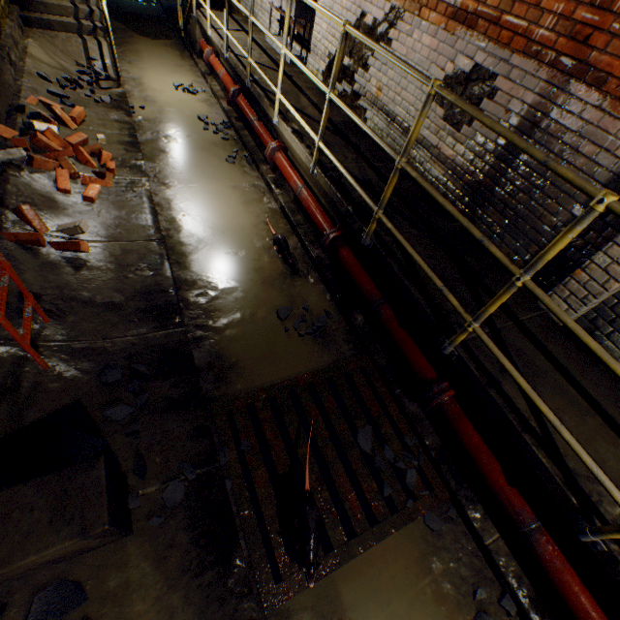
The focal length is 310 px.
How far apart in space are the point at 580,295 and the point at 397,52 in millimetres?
3575

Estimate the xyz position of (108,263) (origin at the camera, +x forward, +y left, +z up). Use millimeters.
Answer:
(3102, 2011, 460)

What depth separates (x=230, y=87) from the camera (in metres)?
5.77

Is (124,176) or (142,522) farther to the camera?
(124,176)

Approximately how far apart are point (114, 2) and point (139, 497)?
13.4 m

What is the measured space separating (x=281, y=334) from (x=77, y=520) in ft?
6.80

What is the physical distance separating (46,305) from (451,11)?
187 inches

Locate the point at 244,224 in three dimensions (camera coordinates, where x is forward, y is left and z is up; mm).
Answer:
(4199, 886, 1161)

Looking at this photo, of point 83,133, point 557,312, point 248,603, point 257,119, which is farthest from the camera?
point 257,119

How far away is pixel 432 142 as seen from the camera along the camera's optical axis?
3.73m

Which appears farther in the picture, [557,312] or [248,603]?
[248,603]

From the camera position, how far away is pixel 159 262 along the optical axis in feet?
10.9

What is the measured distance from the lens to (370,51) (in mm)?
4281

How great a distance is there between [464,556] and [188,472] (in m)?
2.16

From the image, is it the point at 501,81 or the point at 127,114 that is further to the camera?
the point at 127,114

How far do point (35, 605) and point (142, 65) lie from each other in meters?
8.88

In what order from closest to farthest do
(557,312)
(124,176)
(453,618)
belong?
(557,312)
(453,618)
(124,176)

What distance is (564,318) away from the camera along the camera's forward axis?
1603mm

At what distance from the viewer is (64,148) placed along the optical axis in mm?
3920

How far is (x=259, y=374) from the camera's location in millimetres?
2906

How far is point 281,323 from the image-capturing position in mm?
3324

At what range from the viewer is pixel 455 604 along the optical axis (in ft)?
7.11

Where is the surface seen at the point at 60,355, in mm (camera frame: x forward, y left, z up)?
(2352, 1892, -342)
